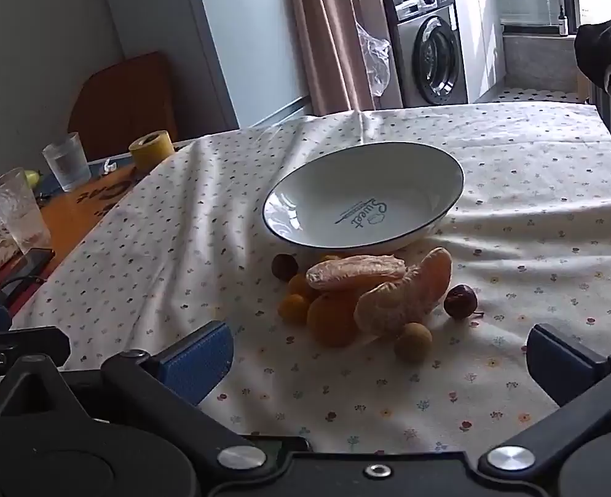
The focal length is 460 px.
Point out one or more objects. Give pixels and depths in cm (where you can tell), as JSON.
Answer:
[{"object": "white bowl", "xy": [365, 195], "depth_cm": 50.3}, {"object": "tall glass", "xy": [19, 216]}, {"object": "yellow tape roll", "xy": [151, 149], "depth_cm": 77.3}]

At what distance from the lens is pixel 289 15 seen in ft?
4.368

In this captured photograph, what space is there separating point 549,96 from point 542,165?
2.386m

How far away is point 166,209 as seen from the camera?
62.7cm

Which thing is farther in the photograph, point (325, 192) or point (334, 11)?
point (334, 11)

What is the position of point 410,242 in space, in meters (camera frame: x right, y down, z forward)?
(0.090, -0.005, 0.388)

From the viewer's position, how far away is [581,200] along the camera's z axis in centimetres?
39.6

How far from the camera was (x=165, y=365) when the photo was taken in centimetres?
10.0

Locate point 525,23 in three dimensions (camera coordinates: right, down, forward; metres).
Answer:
(1.400, -1.475, 2.484)

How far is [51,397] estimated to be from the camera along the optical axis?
73mm

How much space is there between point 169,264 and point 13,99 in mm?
1179

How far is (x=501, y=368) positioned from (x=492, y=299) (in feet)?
0.226

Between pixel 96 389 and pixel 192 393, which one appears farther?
pixel 192 393

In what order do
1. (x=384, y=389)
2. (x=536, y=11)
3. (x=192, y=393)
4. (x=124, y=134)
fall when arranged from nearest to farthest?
(x=192, y=393) → (x=384, y=389) → (x=124, y=134) → (x=536, y=11)

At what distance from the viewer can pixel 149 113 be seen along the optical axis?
129.0 cm

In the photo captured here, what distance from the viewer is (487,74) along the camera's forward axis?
245.2 cm

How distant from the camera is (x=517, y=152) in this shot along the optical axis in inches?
19.72

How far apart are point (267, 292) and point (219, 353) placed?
292 mm
